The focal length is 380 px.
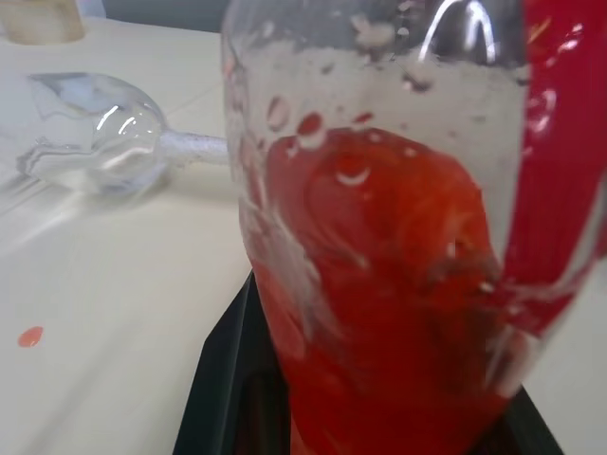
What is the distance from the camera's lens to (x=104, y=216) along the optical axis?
21.0 centimetres

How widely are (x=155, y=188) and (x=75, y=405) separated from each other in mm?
133

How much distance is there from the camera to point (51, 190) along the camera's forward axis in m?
0.226

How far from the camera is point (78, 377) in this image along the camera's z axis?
0.136m

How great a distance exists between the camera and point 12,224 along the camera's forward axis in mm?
201

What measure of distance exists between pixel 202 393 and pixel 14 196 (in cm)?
22.8

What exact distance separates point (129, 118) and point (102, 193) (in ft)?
0.177

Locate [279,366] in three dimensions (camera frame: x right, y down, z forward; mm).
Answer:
(-4, 24, 66)

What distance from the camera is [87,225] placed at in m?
0.204

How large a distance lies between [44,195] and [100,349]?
127mm

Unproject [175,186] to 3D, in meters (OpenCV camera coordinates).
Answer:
(-0.078, -0.027, 0.229)

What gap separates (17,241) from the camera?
0.632 ft

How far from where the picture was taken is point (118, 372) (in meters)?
0.139

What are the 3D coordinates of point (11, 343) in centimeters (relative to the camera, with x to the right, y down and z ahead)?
(-11.6, 4.5, 14.6)

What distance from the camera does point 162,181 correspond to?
0.233 meters

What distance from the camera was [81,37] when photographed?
21.01 inches
